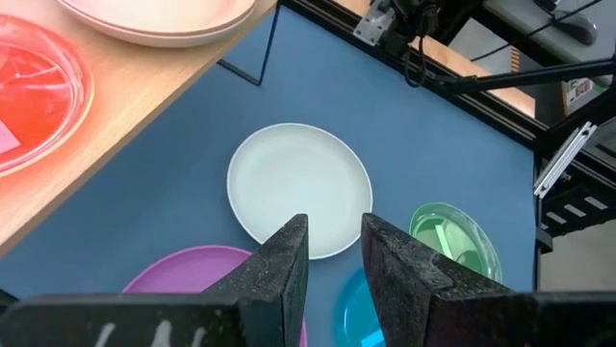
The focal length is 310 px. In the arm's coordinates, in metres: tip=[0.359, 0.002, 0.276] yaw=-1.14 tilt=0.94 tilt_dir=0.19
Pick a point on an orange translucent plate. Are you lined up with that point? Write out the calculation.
Orange translucent plate: at (45, 76)
Spot straight below the gripper: (242, 323)
Error right in the image ≈ -0.184 m
Error up in the image ≈ 0.147 m
Image right, in the arm's axes = (cos(yaw), sin(yaw)) = (cos(-1.14), sin(-1.14)) = (0.418, -0.909)
Image up, in the arm's axes = (-sin(yaw), cos(yaw)) = (0.909, 0.418)
Move = error right × image right + error up × image up = -0.184 × (0.418, -0.909) + 0.147 × (0.909, 0.418) = (0.057, 0.229) m
New position = tip + move = (0.359, 0.002) + (0.057, 0.229) = (0.416, 0.231) m
Distance to move = √(0.057² + 0.229²) = 0.236 m
Lined up (within 0.02 m)? 0.236 ≥ 0.02, so no
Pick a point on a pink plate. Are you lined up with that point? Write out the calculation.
Pink plate: at (189, 270)
Spot straight below the gripper: (242, 323)
Error right in the image ≈ -0.063 m
Error up in the image ≈ 0.048 m
Image right, in the arm's axes = (cos(yaw), sin(yaw)) = (cos(-1.14), sin(-1.14)) = (0.418, -0.909)
Image up, in the arm's axes = (-sin(yaw), cos(yaw)) = (0.909, 0.418)
Move = error right × image right + error up × image up = -0.063 × (0.418, -0.909) + 0.048 × (0.909, 0.418) = (0.017, 0.077) m
New position = tip + move = (0.359, 0.002) + (0.017, 0.077) = (0.376, 0.079) m
Distance to move = √(0.017² + 0.077²) = 0.079 m
Lined up (within 0.02 m)? 0.079 ≥ 0.02, so no
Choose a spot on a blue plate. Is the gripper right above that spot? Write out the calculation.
Blue plate: at (356, 319)
Spot straight below the gripper: (242, 323)
Error right in the image ≈ 0.128 m
Error up in the image ≈ 0.007 m
Image right, in the arm's axes = (cos(yaw), sin(yaw)) = (cos(-1.14), sin(-1.14)) = (0.418, -0.909)
Image up, in the arm's axes = (-sin(yaw), cos(yaw)) = (0.909, 0.418)
Move = error right × image right + error up × image up = 0.128 × (0.418, -0.909) + 0.007 × (0.909, 0.418) = (0.060, -0.113) m
New position = tip + move = (0.359, 0.002) + (0.060, -0.113) = (0.419, -0.111) m
Distance to move = √(0.060² + (-0.113)²) = 0.128 m
Lined up (within 0.02 m)? 0.128 ≥ 0.02, so no
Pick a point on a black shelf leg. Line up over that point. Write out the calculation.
Black shelf leg: at (272, 30)
Spot straight below the gripper: (242, 323)
Error right in the image ≈ -0.008 m, ignoring height (the point only appears right of the landing spot because of the viewpoint)
Error up in the image ≈ 0.393 m
Image right, in the arm's axes = (cos(yaw), sin(yaw)) = (cos(-1.14), sin(-1.14)) = (0.418, -0.909)
Image up, in the arm's axes = (-sin(yaw), cos(yaw)) = (0.909, 0.418)
Move = error right × image right + error up × image up = -0.008 × (0.418, -0.909) + 0.393 × (0.909, 0.418) = (0.354, 0.172) m
New position = tip + move = (0.359, 0.002) + (0.354, 0.172) = (0.713, 0.174) m
Distance to move = √(0.354² + 0.172²) = 0.394 m
Lined up before the move (within 0.02 m)? 0.394 ≥ 0.02, so no
